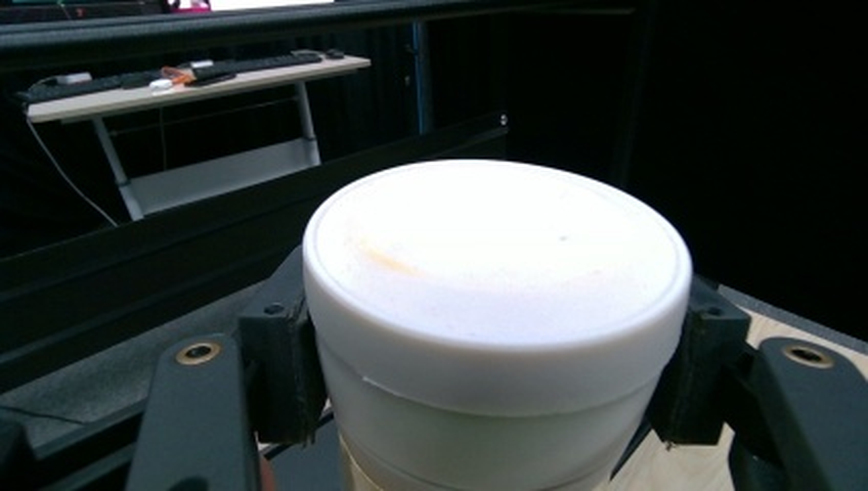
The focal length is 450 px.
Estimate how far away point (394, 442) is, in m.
0.067
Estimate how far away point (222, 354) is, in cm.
6.8
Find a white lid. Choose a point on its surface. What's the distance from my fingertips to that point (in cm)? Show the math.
Where the fingertips would meet: at (472, 275), depth ≈ 11.4 cm
White lid: at (498, 273), depth ≈ 6.6 cm
Forward = object depth - fingertip depth = 6.6 - 11.4 = -4.8 cm
Right of the fingertips ≈ 0.0 cm
Down from the fingertips ≈ -0.3 cm
Distance = √(forward² + right² + down²) = √((-4.8)² + 0.0² + (-0.3)²) = 4.8 cm
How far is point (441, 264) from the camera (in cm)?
6.8
